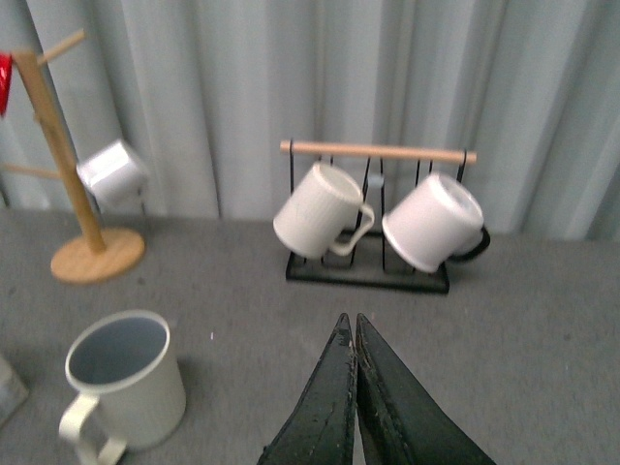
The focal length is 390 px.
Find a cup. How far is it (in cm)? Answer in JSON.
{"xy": [325, 201], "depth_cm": 45.2}
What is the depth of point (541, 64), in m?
0.52
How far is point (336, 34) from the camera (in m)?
0.53
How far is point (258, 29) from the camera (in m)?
0.51
